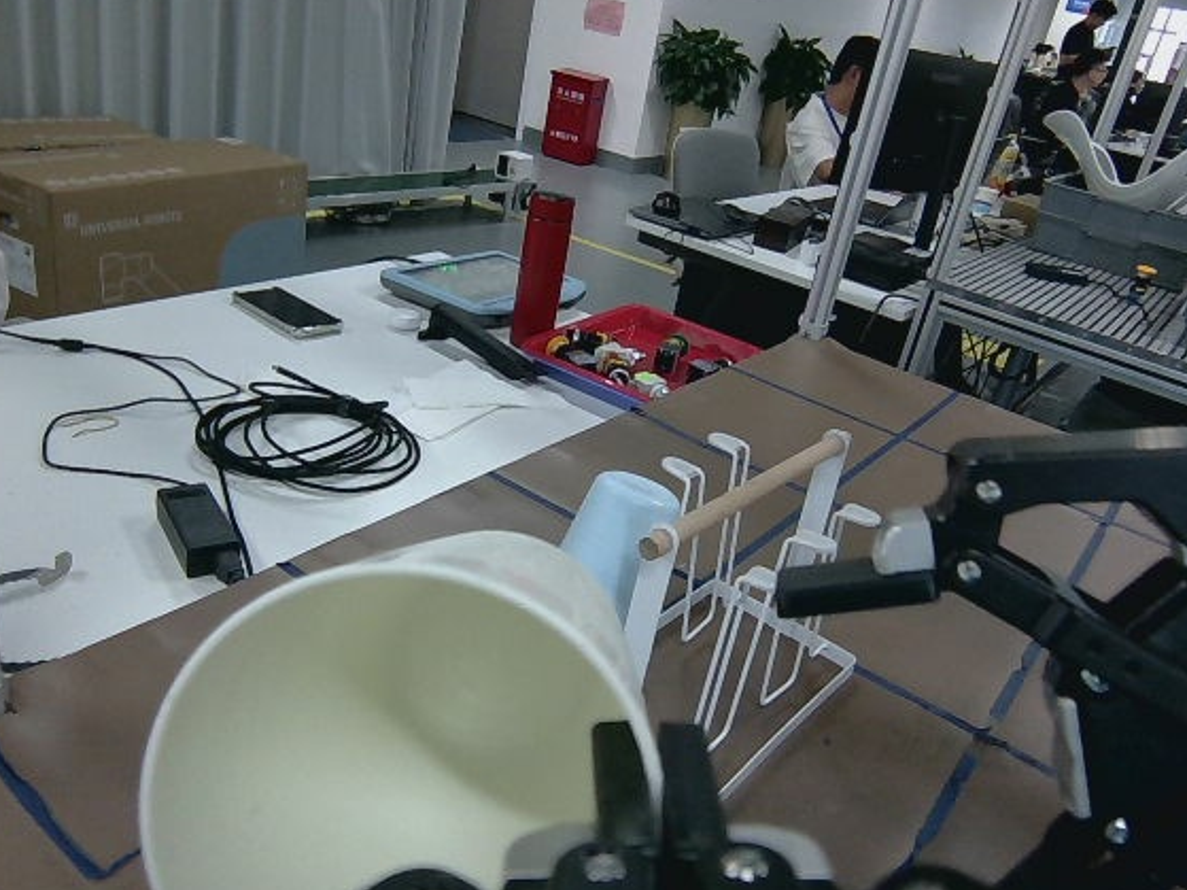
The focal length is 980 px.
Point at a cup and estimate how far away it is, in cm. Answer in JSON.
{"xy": [391, 714], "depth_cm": 21.0}
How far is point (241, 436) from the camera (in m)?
1.05
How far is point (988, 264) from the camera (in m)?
2.12
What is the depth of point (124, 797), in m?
0.54
